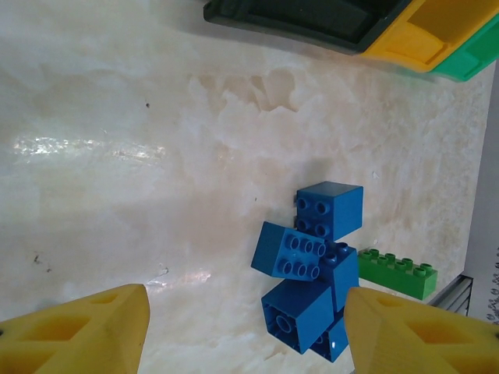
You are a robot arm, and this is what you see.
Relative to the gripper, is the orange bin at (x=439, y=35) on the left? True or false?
False.
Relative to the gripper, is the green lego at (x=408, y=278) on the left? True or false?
False.
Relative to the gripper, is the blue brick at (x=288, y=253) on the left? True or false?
False.
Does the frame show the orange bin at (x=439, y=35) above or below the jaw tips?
Above.
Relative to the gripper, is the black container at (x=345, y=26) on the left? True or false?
False.
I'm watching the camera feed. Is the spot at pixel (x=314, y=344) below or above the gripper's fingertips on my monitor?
Below.
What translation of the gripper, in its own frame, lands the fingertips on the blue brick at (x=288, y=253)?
2.7 cm right / 5.1 cm down / 9.0 cm forward.
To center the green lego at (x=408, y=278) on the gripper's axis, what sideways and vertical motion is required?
14.3 cm right / 11.6 cm down.
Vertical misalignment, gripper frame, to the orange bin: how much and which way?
7.7 cm up.
